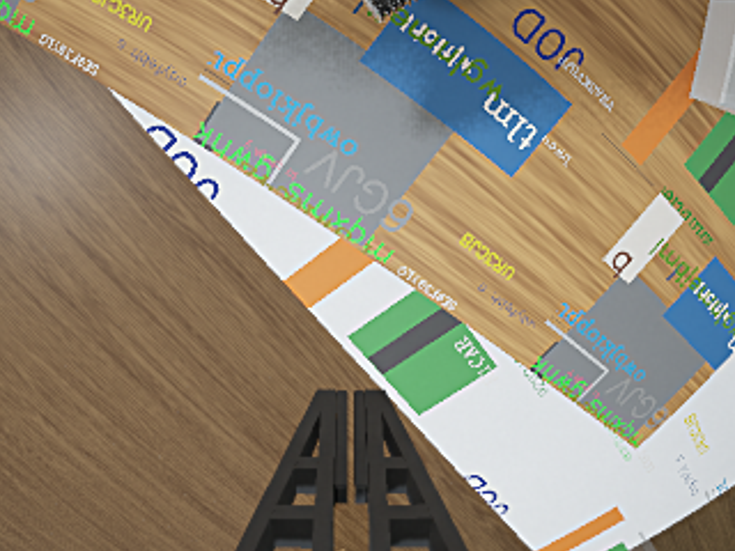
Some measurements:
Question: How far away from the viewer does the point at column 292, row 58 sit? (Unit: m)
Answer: I'd estimate 0.194 m.

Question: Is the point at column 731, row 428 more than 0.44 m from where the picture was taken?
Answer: Nope.

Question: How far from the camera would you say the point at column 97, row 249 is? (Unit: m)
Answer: 1.178 m.

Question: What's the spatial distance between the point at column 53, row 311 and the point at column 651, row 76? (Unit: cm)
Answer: It's about 136.1 cm.

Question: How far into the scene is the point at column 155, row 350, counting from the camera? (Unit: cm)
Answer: Its depth is about 128.1 cm.

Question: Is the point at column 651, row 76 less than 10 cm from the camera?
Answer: Nope.

